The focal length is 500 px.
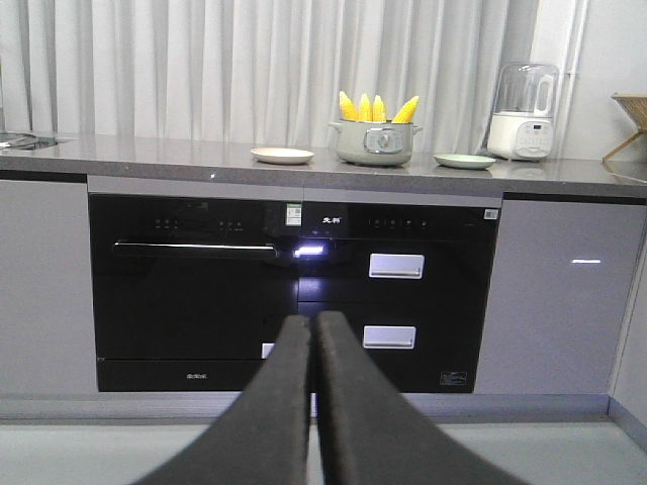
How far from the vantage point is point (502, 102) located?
1963 mm

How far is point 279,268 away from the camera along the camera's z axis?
1465 mm

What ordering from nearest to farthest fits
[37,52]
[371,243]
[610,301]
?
1. [371,243]
2. [610,301]
3. [37,52]

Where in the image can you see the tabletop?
(153, 152)

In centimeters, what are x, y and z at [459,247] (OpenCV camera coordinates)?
(43.8, 7.4, 150.1)

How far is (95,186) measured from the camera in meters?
1.351

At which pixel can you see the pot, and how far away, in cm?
(374, 141), 147.9 cm

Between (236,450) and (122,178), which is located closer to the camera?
(236,450)

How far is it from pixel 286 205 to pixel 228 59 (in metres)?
0.801

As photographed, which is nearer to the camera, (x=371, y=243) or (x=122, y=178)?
(x=122, y=178)

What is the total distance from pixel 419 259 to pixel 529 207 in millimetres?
353

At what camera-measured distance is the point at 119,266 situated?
4.619 feet

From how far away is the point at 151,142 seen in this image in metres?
1.789

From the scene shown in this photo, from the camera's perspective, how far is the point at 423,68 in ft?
6.425

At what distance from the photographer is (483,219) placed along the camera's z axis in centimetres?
148.4

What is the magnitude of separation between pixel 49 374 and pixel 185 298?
18.19 inches

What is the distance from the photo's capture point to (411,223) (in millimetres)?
1470

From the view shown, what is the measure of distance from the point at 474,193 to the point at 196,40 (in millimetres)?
1176

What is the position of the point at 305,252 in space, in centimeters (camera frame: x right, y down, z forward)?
(-2.0, 8.8, 146.2)
